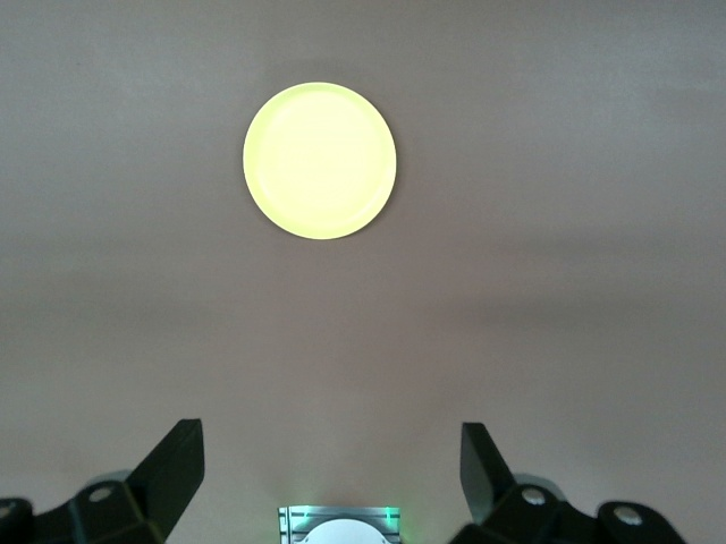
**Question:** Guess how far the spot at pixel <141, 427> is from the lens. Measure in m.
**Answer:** 0.655 meters

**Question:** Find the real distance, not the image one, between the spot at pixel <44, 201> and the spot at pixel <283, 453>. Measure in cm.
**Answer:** 47.9 centimeters

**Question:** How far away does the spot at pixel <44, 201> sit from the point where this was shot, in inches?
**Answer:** 22.1 inches

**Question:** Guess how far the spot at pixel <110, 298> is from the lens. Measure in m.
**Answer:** 0.597 meters

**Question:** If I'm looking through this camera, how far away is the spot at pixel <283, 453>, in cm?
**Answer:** 66.6 centimeters

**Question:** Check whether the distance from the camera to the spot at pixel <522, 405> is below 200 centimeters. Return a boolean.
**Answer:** true

